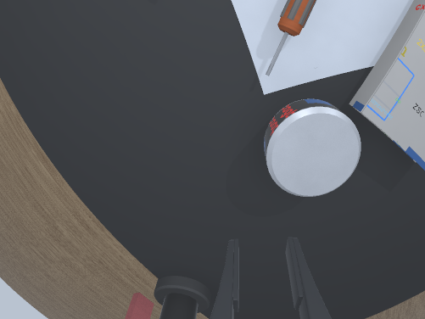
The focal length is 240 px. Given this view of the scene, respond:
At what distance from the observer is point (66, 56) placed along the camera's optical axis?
20.4cm

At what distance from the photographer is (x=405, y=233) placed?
0.852ft

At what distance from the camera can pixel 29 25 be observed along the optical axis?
189 mm

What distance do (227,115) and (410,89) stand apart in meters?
0.168

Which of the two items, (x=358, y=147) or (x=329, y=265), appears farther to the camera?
(x=329, y=265)

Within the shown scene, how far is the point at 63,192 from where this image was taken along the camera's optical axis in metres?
1.337

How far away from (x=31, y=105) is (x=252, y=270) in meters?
0.356

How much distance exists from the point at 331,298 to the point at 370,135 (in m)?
0.298

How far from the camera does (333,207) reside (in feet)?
0.821

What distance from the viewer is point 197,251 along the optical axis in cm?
30.4

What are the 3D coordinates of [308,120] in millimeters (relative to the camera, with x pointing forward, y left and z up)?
(175, -73, 30)

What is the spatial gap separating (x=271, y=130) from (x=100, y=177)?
0.199m

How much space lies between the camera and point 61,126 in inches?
9.49

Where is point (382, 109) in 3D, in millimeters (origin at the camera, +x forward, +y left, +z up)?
(168, -142, 43)

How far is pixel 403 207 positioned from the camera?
24.0 centimetres
